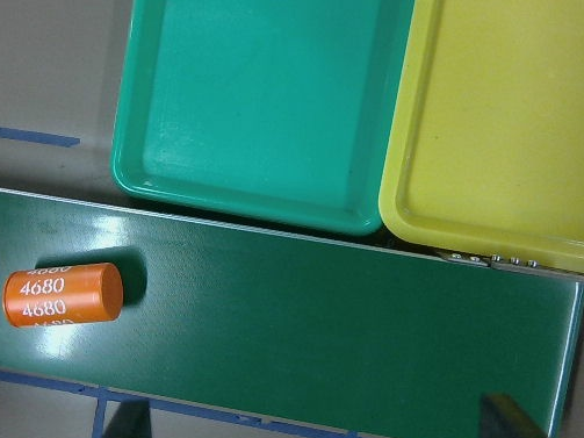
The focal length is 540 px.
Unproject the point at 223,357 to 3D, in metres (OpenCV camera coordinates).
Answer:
(-0.056, 0.113, 0.441)

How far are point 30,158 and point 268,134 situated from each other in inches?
9.08

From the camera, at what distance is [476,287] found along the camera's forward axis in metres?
0.429

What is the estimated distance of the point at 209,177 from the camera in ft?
1.640

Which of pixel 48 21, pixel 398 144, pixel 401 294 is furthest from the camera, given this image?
pixel 48 21

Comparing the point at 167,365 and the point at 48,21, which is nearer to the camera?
the point at 167,365

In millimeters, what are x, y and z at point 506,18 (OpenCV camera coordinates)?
(187, -176, 476)

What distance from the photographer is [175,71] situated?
491mm

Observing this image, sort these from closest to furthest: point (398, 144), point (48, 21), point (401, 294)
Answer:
point (401, 294), point (398, 144), point (48, 21)

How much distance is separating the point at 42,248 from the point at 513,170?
412 mm

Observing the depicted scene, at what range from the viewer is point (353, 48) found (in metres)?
0.485

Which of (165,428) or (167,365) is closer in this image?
(167,365)

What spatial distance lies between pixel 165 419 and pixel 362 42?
15.80 inches

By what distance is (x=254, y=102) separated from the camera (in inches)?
19.39

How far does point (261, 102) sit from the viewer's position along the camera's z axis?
1.615ft

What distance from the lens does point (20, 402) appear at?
1.728ft

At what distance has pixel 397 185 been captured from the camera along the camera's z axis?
46.5cm

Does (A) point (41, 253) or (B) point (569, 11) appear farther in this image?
(B) point (569, 11)

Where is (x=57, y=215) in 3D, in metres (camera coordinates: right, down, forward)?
(-0.192, -0.003, 0.436)

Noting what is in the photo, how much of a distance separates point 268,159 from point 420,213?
0.480 ft

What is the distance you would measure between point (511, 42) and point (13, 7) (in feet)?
1.500

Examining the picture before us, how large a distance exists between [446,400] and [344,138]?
23.7 centimetres

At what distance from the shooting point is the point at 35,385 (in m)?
0.523
